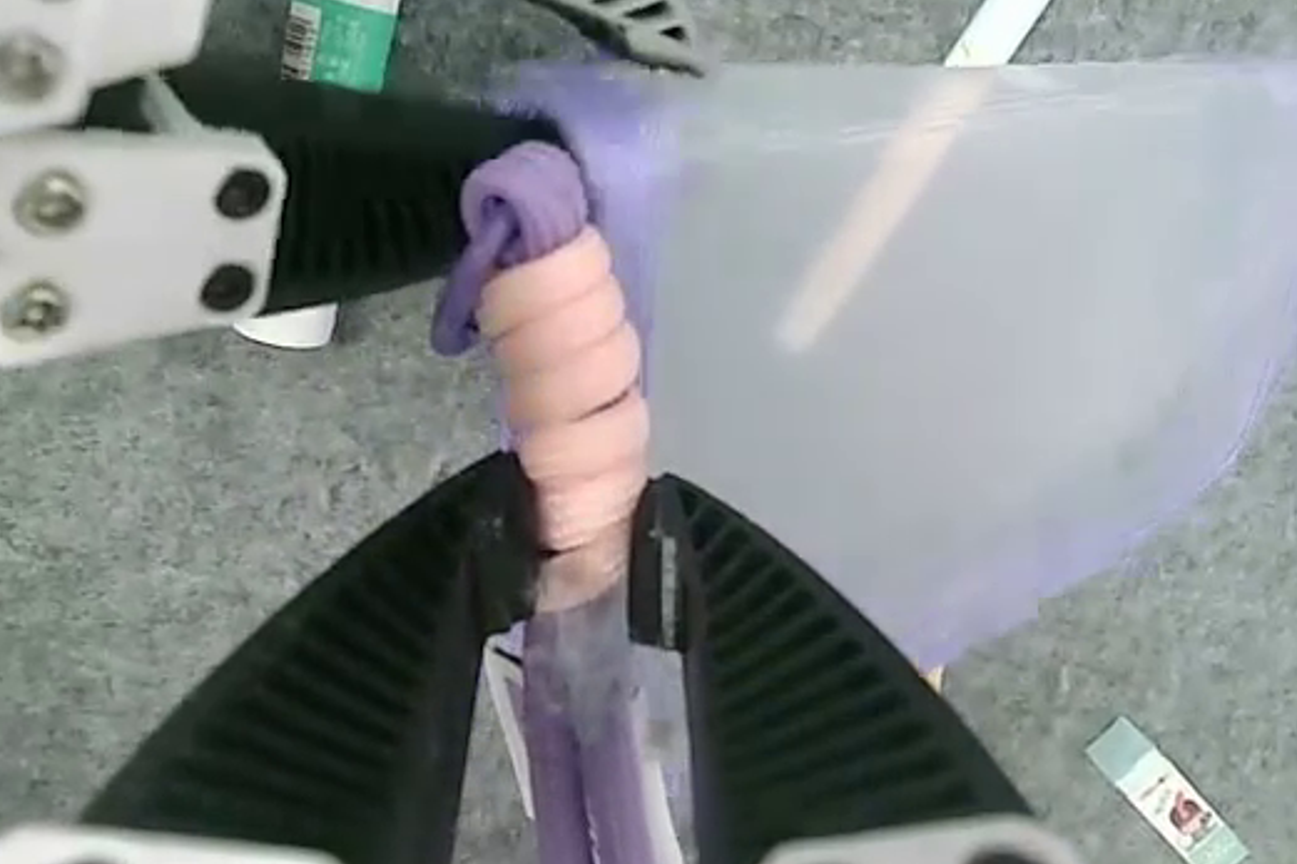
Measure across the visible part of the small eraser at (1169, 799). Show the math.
Physical span ≈ 1.8 cm
Edges: (1145, 822), (1190, 780)
Span in the image = sqrt((1190 - 1145)^2 + (822 - 780)^2) = 62 px
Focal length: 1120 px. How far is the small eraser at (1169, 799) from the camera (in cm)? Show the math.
Distance = focal length * physical span / span in the image = 1120 * 1.8 / 62 = 32.5 cm
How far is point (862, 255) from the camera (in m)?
0.247
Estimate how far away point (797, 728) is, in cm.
9.0
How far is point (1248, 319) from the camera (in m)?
0.287
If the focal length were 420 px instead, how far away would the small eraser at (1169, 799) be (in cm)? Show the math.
Distance = focal length * physical span / span in the image = 420 * 1.8 / 62 = 12.2 cm
